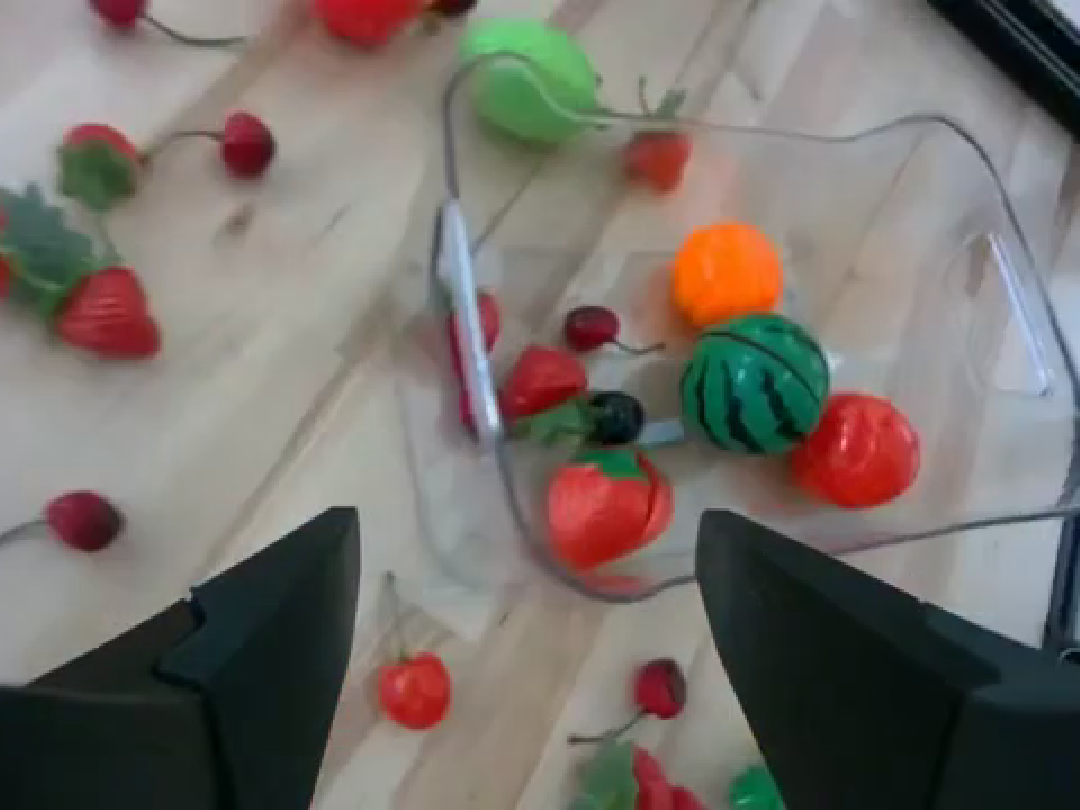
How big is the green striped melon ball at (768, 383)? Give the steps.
Actual size ≈ 5.9 cm
Edges: (682, 383), (829, 383)
Size in pixels = 829 - 682 = 147 px
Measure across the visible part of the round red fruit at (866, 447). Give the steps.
Actual size ≈ 5.2 cm
Edges: (830, 501), (895, 406)
Size in pixels = √((895 - 830)² + (501 - 406)²) = 115 px
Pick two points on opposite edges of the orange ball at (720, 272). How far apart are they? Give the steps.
Actual size ≈ 5.3 cm
Edges: (674, 285), (780, 256)
Size in pixels = √((780 - 674)² + (285 - 256)²) = 110 px
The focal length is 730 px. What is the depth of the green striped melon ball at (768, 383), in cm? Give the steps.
Distance = focal length · actual size / size in pixels = 730 · 5.9 / 147 = 29.3 cm
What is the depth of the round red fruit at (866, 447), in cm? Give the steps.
Distance = focal length · actual size / size in pixels = 730 · 5.2 / 115 = 33.0 cm
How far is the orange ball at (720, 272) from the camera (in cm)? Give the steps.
Distance = focal length · actual size / size in pixels = 730 · 5.3 / 110 = 35.2 cm
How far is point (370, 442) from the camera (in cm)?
28.7
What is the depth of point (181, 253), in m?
0.28
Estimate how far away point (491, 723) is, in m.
0.27
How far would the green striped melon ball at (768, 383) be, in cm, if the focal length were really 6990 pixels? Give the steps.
Distance = focal length · actual size / size in pixels = 6990 · 5.9 / 147 = 280.6 cm
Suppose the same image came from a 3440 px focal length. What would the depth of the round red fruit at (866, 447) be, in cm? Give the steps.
Distance = focal length · actual size / size in pixels = 3440 · 5.2 / 115 = 155.5 cm
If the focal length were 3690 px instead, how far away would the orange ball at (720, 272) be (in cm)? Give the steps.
Distance = focal length · actual size / size in pixels = 3690 · 5.3 / 110 = 177.8 cm
